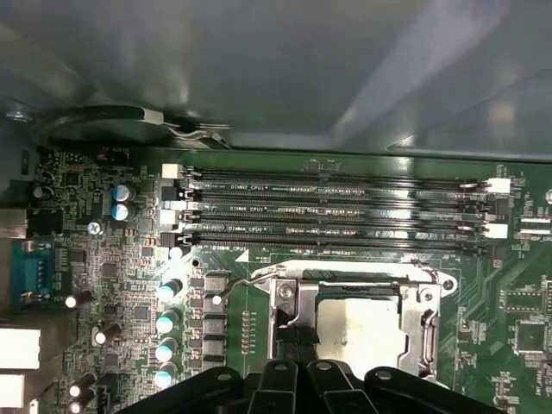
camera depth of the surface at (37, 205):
6.5 inches
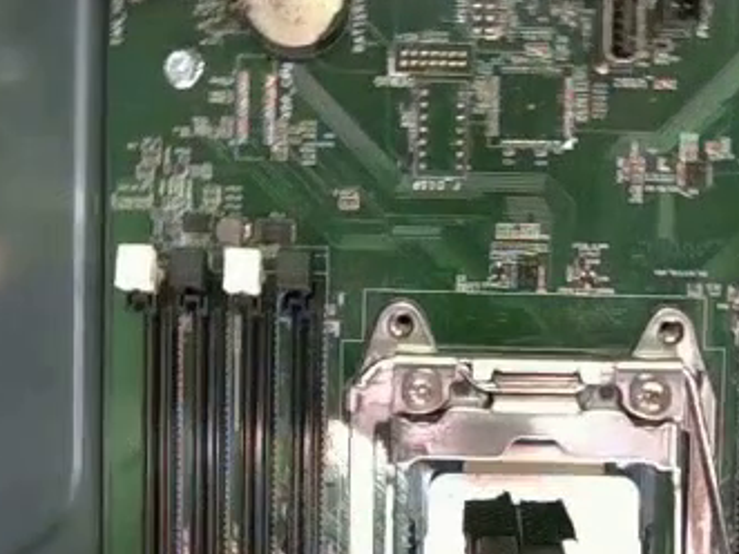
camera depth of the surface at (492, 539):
5.8 inches
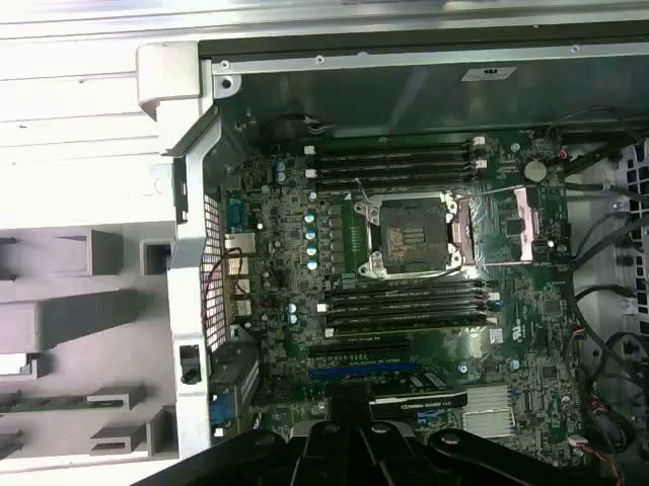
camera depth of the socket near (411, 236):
14.0 inches
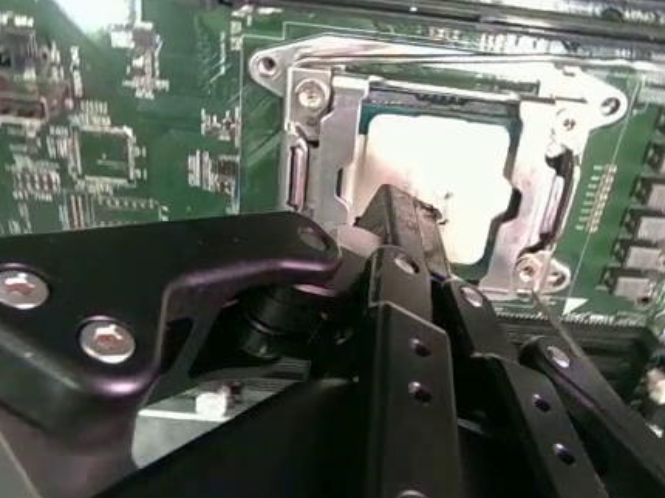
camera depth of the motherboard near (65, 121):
6.9 inches
